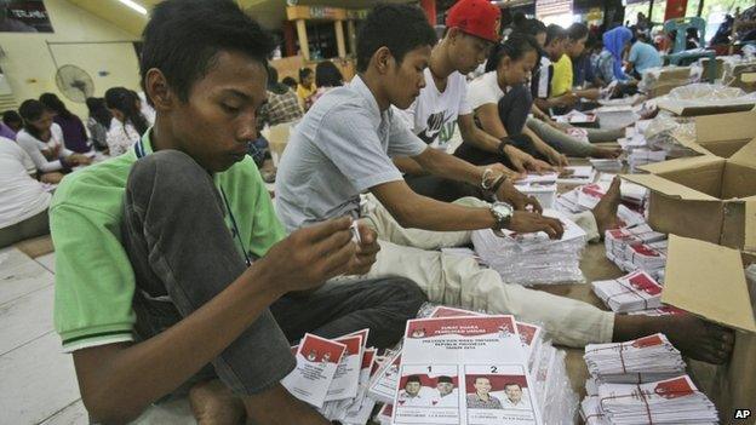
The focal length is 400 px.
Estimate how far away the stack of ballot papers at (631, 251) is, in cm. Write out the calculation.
Endpoints: (604, 247), (667, 247)
Actual size ≈ 24.9 cm
Size in pixels = 667 - 604 = 63 px
Depth = focal length * actual size / size in pixels = 400 * 24.9 / 63 = 158.1 cm
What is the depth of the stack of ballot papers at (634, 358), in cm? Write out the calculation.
Endpoints: (587, 368), (680, 353)
Actual size ≈ 23.2 cm
Size in pixels = sqrt((680 - 587)^2 + (368 - 353)^2) = 94 px
Depth = focal length * actual size / size in pixels = 400 * 23.2 / 94 = 98.7 cm
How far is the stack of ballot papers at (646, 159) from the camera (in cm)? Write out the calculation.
Endpoints: (628, 168), (666, 152)
Actual size ≈ 24.2 cm
Size in pixels = sqrt((666 - 628)^2 + (168 - 152)^2) = 41 px
Depth = focal length * actual size / size in pixels = 400 * 24.2 / 41 = 236.1 cm
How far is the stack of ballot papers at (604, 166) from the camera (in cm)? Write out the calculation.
Endpoints: (590, 164), (623, 165)
Actual size ≈ 22.2 cm
Size in pixels = sqrt((623 - 590)^2 + (165 - 164)^2) = 33 px
Depth = focal length * actual size / size in pixels = 400 * 22.2 / 33 = 269.1 cm
